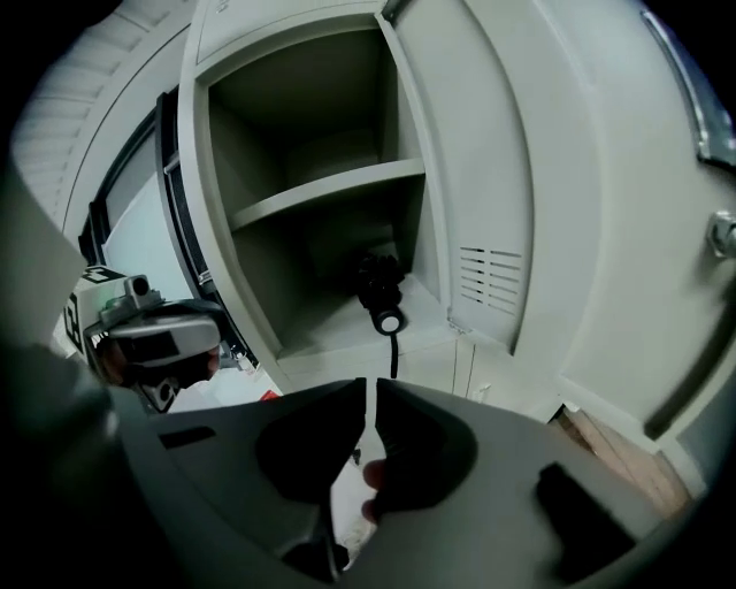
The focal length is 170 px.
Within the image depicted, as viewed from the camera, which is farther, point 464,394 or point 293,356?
point 464,394

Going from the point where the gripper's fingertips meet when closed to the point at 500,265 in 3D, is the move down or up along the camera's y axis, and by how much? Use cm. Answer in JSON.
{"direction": "up", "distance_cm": 7.8}

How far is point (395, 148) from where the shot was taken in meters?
0.283

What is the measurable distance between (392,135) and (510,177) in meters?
0.288

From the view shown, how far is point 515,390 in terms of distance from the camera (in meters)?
0.303

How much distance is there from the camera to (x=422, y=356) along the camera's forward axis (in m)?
0.232

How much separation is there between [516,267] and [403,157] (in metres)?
0.269

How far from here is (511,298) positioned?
0.129 m

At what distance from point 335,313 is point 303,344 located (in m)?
0.093

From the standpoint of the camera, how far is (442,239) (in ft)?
0.566

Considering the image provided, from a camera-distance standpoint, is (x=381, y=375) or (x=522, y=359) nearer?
(x=522, y=359)

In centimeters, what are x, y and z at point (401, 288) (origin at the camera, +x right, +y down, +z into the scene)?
(6.9, -1.2, 36.4)

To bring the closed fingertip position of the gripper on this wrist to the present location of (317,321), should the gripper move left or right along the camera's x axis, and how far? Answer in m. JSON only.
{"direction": "left", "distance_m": 0.087}

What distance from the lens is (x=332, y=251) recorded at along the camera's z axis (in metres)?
0.575

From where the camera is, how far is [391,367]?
21.8cm

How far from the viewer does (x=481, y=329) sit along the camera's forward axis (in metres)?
0.176

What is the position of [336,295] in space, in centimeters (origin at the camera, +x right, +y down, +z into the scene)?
(-8.0, 0.4, 41.4)

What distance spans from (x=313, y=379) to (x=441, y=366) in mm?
195

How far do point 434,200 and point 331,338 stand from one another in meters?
0.222

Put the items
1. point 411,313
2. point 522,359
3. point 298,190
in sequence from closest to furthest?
point 522,359 → point 298,190 → point 411,313

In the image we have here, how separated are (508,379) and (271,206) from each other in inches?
20.23

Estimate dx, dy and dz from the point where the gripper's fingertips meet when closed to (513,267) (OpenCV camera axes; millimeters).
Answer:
(126, -75, 12)

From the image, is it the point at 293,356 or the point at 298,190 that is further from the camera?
the point at 293,356

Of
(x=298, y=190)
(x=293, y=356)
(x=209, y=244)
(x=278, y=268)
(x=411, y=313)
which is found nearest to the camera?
(x=209, y=244)

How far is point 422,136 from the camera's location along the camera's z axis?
0.134m

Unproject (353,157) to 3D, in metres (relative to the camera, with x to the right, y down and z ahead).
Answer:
(-0.051, -0.434, 0.468)

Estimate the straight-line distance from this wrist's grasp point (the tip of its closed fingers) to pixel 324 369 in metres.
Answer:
0.151
